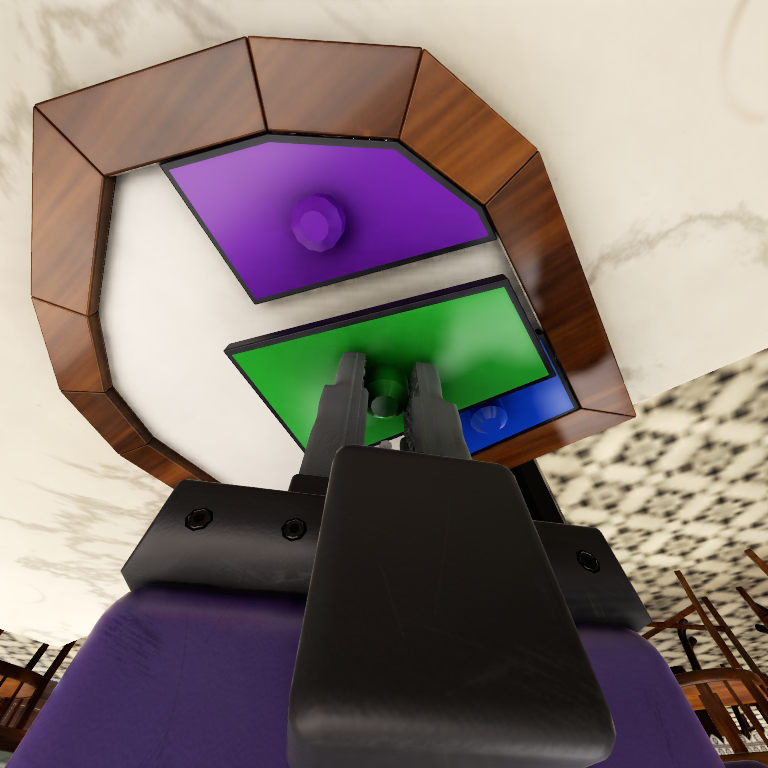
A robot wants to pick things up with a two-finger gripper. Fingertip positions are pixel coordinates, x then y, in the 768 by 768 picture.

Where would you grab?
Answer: [[285, 174], [352, 261]]

